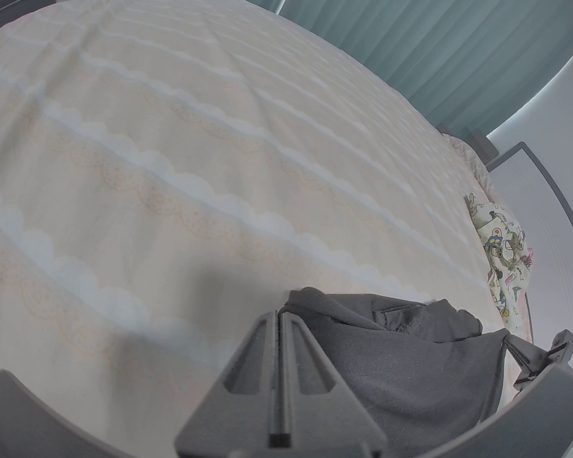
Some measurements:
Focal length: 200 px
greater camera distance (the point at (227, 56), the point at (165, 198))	point at (227, 56)
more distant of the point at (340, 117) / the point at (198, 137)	point at (340, 117)
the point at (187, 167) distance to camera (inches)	4
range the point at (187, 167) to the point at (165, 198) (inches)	1
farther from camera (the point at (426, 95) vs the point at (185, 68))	point at (426, 95)
